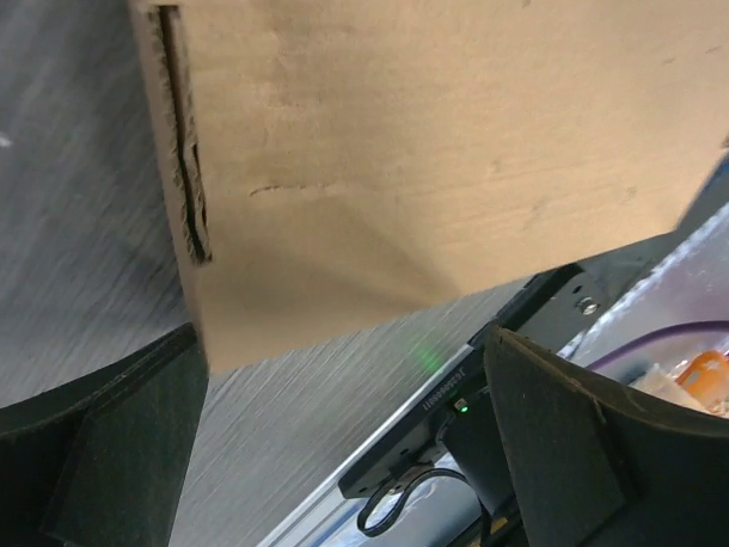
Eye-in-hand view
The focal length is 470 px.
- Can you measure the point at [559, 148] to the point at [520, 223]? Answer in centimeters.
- 2.5 cm
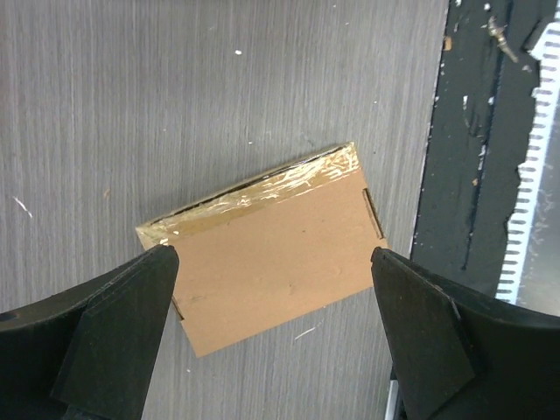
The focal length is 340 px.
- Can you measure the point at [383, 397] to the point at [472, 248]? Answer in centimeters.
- 18.9 cm
